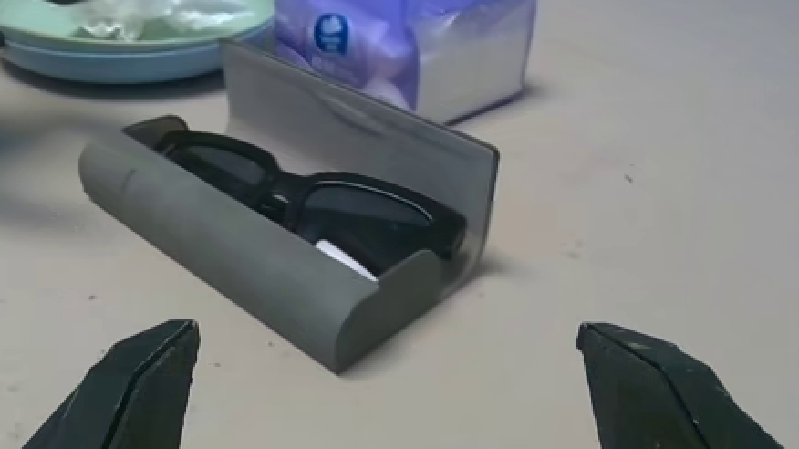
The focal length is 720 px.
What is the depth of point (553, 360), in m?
0.240
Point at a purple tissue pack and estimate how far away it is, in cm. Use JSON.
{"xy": [433, 42], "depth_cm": 35.2}
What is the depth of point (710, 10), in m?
0.601
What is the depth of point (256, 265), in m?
0.243
